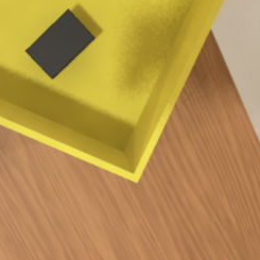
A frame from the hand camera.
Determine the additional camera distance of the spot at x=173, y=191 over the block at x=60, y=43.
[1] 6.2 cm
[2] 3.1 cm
[1]
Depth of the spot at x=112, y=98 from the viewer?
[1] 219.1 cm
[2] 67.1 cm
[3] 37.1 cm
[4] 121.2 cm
[3]
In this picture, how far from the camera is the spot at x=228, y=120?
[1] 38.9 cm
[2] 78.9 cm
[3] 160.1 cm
[1]
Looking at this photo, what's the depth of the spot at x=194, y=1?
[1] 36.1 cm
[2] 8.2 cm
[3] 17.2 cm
[1]
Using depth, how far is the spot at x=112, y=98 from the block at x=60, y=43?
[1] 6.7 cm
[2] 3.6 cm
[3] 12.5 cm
[1]
